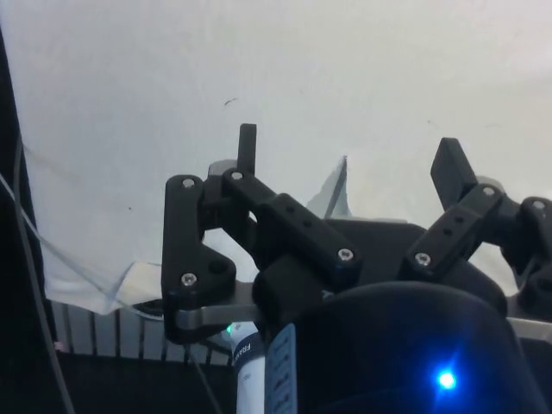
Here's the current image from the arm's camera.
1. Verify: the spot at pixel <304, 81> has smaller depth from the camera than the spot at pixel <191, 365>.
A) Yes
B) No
A
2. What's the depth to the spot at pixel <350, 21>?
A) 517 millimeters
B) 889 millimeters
A
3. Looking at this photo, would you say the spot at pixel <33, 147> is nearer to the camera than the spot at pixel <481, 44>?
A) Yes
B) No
B
